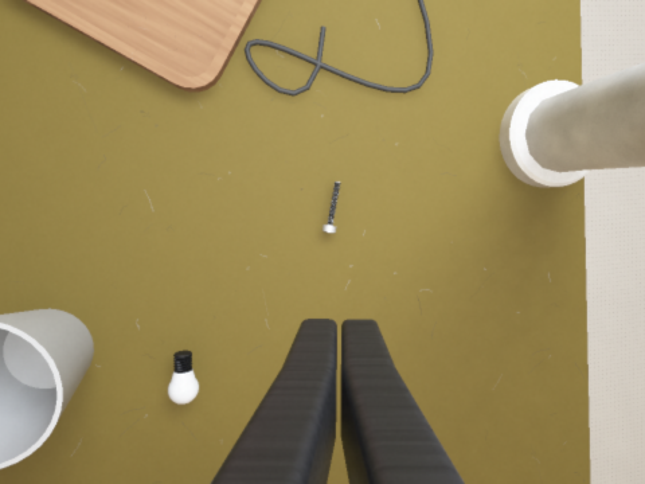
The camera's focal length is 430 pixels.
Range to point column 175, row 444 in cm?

36.0 centimeters

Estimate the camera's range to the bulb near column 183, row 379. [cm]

33.7 centimeters

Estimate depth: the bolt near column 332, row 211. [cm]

35.2 centimeters

